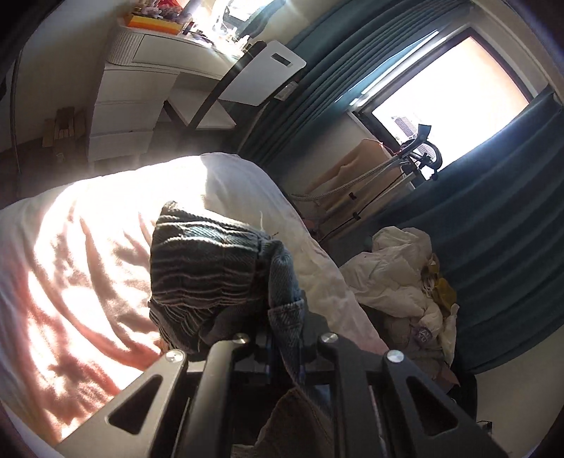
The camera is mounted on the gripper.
### How far away from the viewer does the spot at column 220, row 128 sit (mm)? Roughly is fine.
The camera depth at the spot at column 220, row 128 is 947 millimetres.

### So which is further, the spot at column 153, row 372 or the spot at column 260, row 323?
Ranking the spot at column 153, row 372 and the spot at column 260, row 323 by depth, the farther comes out as the spot at column 260, row 323.

### Camera-to-spot at column 416, row 173 range (mm)? Roughly is fine.
The picture puts the spot at column 416, row 173 at a depth of 853 millimetres.

### Any idea how far the spot at column 220, row 128 is from the spot at column 153, row 372 (mm)? Roughly is fine.
The straight-line distance between the spot at column 220, row 128 and the spot at column 153, row 372 is 1110 millimetres.

